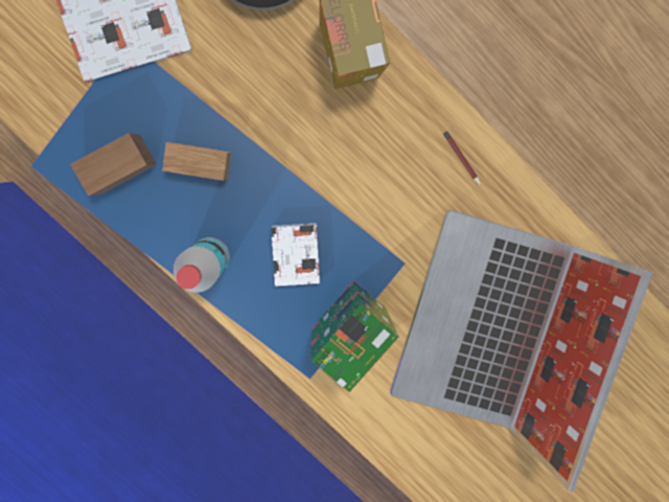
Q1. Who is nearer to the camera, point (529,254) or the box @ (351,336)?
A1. the box @ (351,336)

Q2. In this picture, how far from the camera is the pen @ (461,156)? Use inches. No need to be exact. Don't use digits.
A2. thirty-nine inches

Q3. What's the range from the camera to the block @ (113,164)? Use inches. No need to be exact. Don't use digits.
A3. thirty-six inches

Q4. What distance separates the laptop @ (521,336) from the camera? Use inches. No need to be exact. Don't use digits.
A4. forty inches

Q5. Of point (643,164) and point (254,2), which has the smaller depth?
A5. point (254,2)

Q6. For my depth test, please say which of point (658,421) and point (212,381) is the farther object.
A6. point (212,381)

